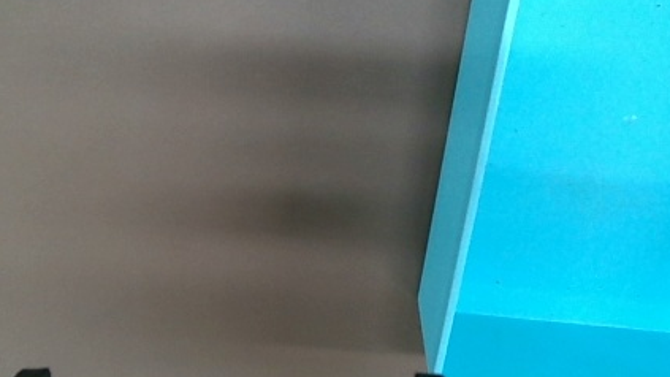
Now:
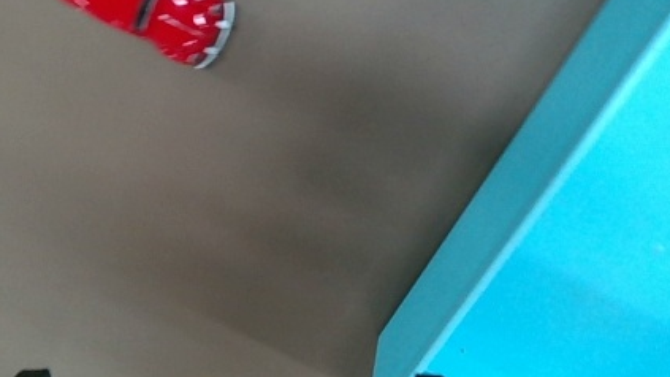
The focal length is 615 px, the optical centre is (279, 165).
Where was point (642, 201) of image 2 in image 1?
[597, 82]
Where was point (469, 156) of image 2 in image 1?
[426, 104]
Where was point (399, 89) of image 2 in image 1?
[340, 71]
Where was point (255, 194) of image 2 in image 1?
[254, 213]
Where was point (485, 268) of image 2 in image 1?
[467, 196]
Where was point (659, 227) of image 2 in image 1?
[624, 99]
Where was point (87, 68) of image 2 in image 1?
[65, 163]
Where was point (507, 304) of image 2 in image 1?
[519, 223]
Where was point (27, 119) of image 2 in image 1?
[32, 227]
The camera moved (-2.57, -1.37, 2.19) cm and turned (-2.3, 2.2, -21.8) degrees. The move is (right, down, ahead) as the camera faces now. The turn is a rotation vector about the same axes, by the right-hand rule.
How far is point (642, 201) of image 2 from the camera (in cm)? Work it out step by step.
In image 1: (597, 82)
Lens distortion: small
Without the rotation = (597, 82) rotated by (2.3, -2.2, 21.8) degrees = (581, 177)
Disparity in x = 581 − 642 = -61 px
Pixels from centre = 581 − 279 = 302 px
Depth = (focal length × move right − pixels from centre × move ahead) ÷ disparity = (615 × (-2.57) − 302 × 2.19) ÷ (-61) = (-1580.55 − 661.38) ÷ (-61) = -2241.93 ÷ (-61) = 36.8 cm
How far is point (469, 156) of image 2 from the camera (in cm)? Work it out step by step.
In image 1: (426, 104)
Lens distortion: small
Without the rotation = (426, 104) rotated by (2.3, -2.2, 21.8) degrees = (419, 135)
Disparity in x = 419 − 469 = -50 px
Pixels from centre = 419 − 279 = 140 px
Depth = (focal length × move right − pixels from centre × move ahead) ÷ disparity = (615 × (-2.57) − 140 × 2.19) ÷ (-50) = (-1580.55 − 306.6) ÷ (-50) = -1887.15 ÷ (-50) = 37.7 cm
